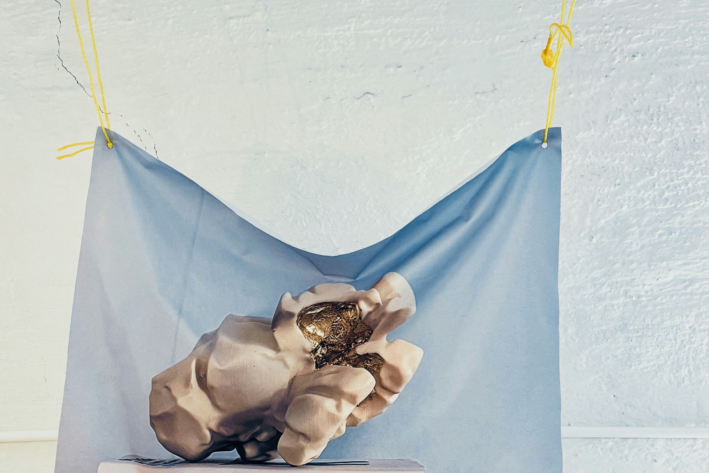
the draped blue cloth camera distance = 1.38 m
